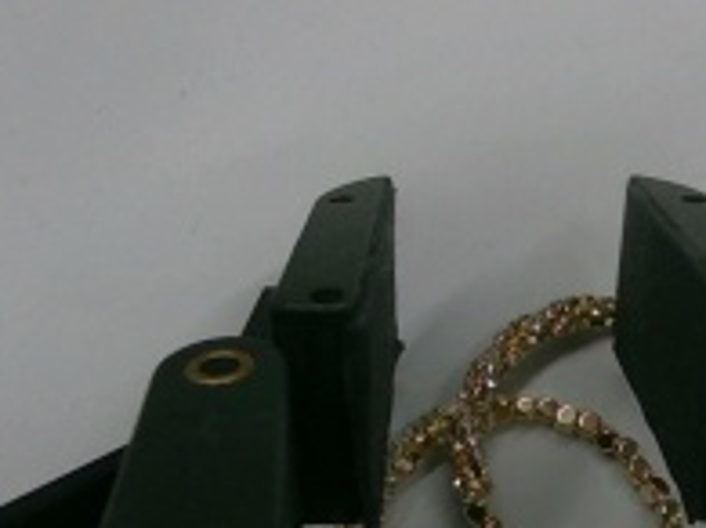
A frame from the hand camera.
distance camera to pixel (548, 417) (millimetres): 116
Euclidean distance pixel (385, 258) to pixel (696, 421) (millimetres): 40
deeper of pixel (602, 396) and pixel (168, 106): pixel (168, 106)
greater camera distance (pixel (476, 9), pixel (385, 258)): pixel (476, 9)
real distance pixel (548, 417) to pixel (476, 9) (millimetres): 84
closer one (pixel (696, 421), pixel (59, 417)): pixel (696, 421)
